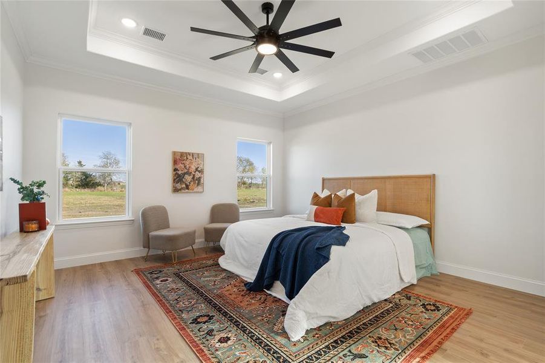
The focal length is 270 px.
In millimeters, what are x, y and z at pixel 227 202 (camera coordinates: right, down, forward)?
(-905, 416, 5438)

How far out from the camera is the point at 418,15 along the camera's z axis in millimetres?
3092

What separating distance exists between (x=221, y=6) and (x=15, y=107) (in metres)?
2.59

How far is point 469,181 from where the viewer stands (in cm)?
345

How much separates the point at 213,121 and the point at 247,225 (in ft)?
8.27

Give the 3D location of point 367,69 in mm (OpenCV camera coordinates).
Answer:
(1382, -1624, 3967)

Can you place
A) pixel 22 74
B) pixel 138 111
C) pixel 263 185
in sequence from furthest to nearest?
pixel 263 185
pixel 138 111
pixel 22 74

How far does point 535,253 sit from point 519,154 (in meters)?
1.09

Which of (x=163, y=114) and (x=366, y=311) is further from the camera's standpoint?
(x=163, y=114)

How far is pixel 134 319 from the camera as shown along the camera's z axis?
7.84 ft

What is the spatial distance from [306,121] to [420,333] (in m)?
4.43

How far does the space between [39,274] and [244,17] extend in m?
3.27

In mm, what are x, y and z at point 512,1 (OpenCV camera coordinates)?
(2266, -1702, 2578)

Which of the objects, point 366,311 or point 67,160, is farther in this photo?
point 67,160

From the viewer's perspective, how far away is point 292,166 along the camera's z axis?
6129 mm

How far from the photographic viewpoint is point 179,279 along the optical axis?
3.38 m

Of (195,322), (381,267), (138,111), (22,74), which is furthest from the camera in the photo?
(138,111)

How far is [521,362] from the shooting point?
1841 millimetres

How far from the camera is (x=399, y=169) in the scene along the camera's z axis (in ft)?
13.7

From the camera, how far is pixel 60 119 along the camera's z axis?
3.91 meters

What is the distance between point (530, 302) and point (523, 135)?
1.78 metres

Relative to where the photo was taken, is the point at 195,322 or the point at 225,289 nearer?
the point at 195,322

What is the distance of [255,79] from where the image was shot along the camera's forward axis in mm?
4914
